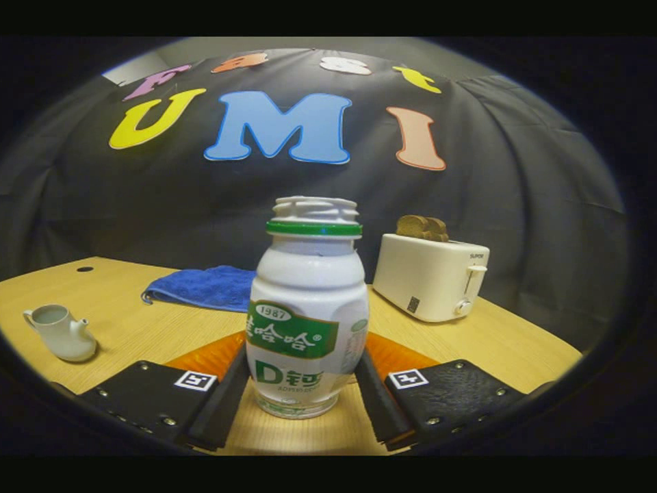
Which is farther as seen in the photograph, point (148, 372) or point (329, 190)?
point (329, 190)

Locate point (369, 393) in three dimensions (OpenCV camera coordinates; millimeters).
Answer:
(25, 77, 72)

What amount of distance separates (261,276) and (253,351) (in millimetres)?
45

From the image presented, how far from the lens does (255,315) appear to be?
0.082 m

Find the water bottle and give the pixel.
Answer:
[307,308]

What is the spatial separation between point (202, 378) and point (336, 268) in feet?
0.259

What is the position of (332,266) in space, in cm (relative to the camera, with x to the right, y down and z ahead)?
(0.2, 0.9, 8.6)

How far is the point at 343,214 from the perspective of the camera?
0.091 meters

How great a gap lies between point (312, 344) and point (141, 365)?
0.270 ft

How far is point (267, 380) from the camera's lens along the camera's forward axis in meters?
0.085

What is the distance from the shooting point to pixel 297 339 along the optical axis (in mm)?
77

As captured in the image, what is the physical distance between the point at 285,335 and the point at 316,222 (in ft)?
0.178

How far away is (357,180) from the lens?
0.475m

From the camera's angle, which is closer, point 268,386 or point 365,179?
point 268,386

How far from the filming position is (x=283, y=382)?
82 millimetres

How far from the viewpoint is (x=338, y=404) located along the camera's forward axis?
113mm

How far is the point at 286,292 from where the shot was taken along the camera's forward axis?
79 millimetres

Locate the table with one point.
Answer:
[136,329]
